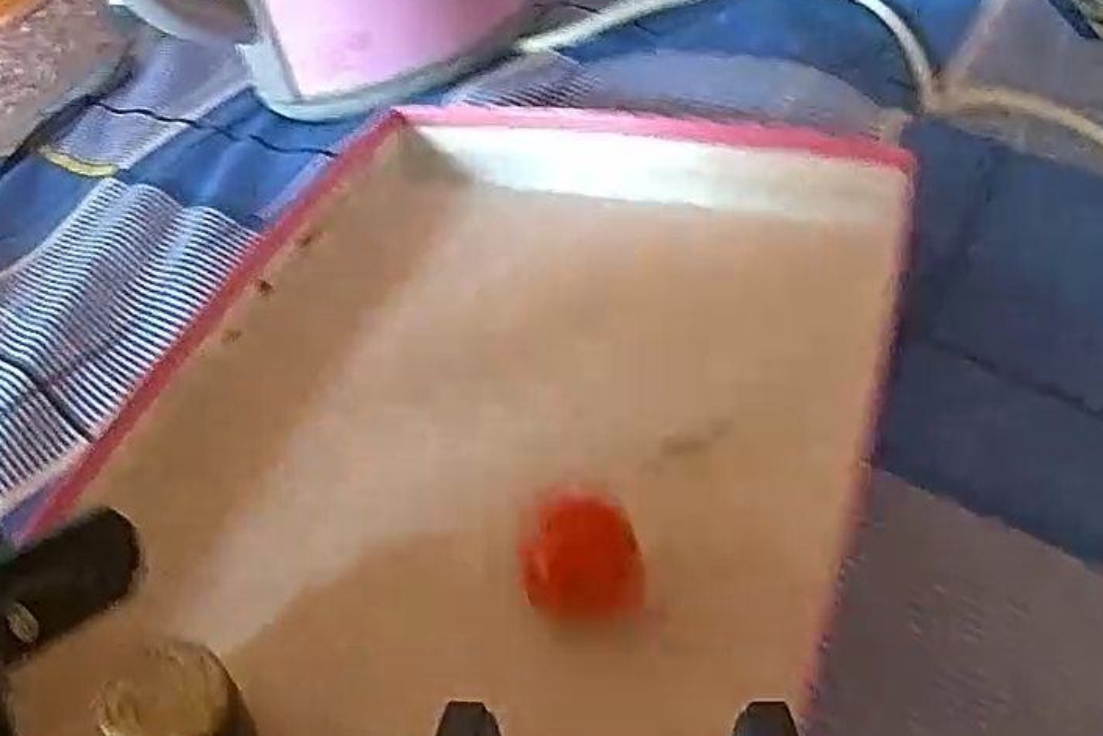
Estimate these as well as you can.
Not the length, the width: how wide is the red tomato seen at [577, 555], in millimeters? About 26 mm
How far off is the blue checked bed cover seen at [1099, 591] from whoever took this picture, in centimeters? About 20.2 cm
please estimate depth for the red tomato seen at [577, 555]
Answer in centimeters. About 20.2 cm
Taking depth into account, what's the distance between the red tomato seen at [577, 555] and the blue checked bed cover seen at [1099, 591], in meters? About 0.121 m
